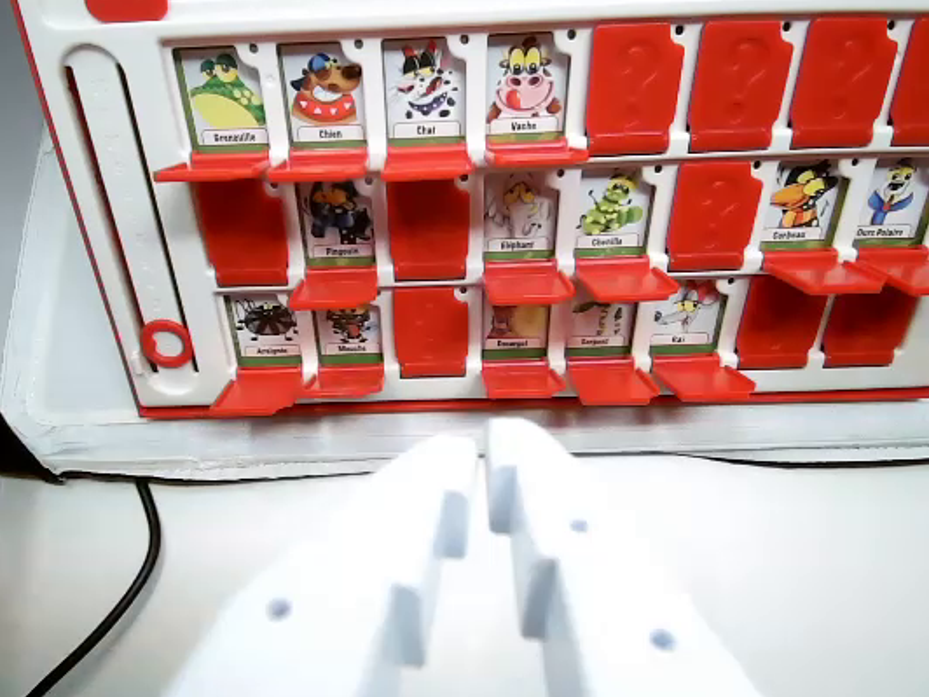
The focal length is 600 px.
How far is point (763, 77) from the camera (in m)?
0.18
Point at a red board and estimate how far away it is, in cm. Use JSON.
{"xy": [744, 53], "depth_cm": 18.0}
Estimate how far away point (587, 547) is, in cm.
7.1
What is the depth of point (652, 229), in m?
0.21
